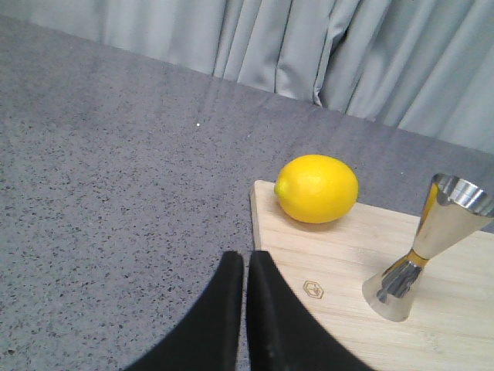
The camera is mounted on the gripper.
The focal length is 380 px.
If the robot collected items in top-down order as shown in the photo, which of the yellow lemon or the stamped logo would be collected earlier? the yellow lemon
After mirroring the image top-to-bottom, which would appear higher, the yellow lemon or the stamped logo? the stamped logo
